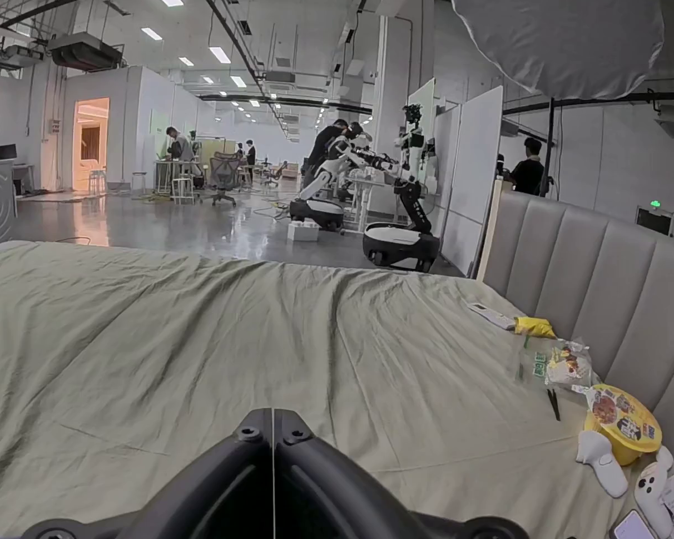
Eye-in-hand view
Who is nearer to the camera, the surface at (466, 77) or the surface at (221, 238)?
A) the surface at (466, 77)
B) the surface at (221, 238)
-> B
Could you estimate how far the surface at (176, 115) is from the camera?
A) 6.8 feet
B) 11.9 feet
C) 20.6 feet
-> C
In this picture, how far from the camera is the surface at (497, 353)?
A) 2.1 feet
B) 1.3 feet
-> A
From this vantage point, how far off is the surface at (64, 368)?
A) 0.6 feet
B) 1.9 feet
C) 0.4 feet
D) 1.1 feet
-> D
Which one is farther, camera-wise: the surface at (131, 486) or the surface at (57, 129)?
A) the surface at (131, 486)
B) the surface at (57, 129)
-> B
